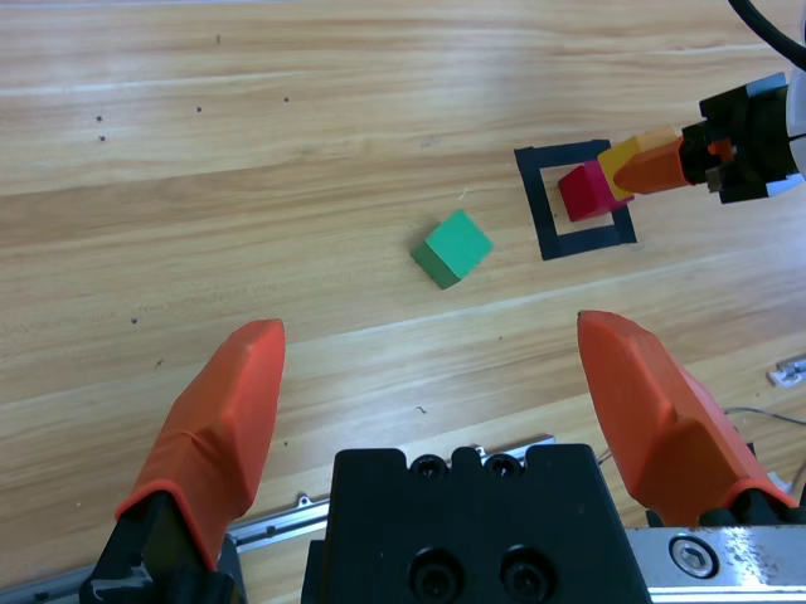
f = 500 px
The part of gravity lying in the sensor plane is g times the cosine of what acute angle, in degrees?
73
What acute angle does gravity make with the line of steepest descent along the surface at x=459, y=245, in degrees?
89
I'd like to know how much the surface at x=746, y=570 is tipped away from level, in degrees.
51
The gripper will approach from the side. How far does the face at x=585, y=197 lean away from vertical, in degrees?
1
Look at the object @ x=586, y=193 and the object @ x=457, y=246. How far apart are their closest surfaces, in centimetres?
10.3
